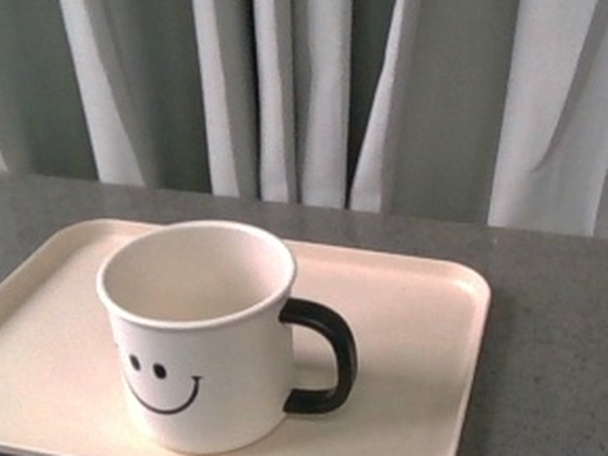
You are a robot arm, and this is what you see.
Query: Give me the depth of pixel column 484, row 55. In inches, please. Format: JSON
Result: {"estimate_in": 22.9}
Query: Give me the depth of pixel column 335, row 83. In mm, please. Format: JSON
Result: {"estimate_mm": 597}
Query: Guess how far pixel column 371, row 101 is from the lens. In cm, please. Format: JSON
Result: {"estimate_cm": 61.1}
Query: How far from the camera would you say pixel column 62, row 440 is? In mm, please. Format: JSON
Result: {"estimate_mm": 435}
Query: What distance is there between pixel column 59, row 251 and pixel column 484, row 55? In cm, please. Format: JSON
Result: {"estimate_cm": 32.5}
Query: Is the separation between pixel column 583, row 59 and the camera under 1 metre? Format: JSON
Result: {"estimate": true}
